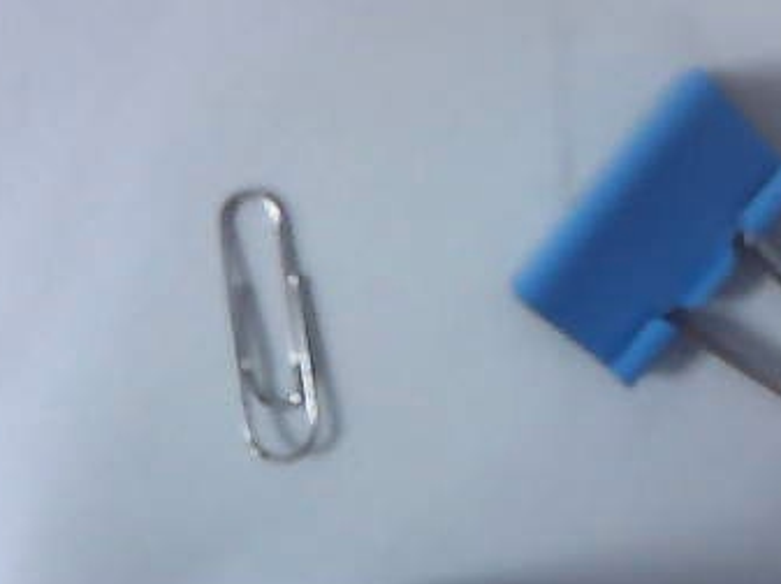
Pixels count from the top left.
Input: To slip past the paper clip at (x=272, y=325) without contact, should the gripper travel along the left or right part of the frame?
Output: right
Input: Cutting the print down the middle and keeping only the right piece, would you still have most of the blue binder clip at (x=673, y=223)?
Output: yes
Input: Suppose the image is cut down the middle and the two halves trade places. Would the paper clip at (x=272, y=325) then sit in the right-hand half?
Output: yes
